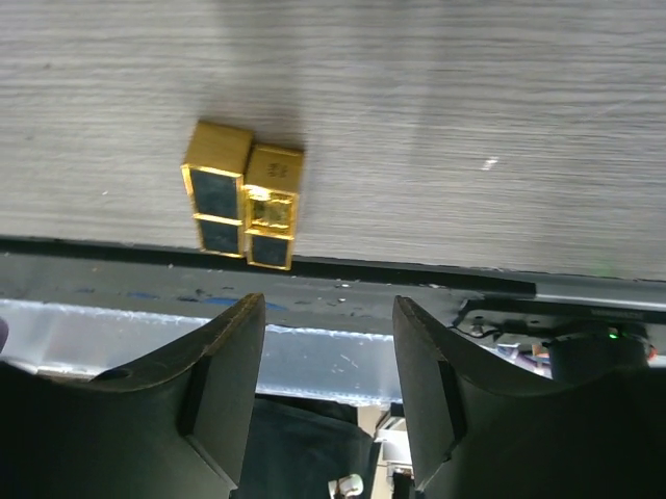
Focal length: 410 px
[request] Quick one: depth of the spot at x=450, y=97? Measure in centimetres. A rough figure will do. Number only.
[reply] 14
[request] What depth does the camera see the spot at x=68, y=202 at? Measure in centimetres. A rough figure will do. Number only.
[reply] 23
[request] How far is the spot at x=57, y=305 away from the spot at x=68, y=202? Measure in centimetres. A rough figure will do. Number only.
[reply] 22
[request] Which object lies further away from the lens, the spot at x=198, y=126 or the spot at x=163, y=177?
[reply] spot at x=163, y=177
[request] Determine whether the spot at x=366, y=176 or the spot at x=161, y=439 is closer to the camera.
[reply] spot at x=161, y=439
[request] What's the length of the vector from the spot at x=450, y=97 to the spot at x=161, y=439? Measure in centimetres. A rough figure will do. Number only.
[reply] 13
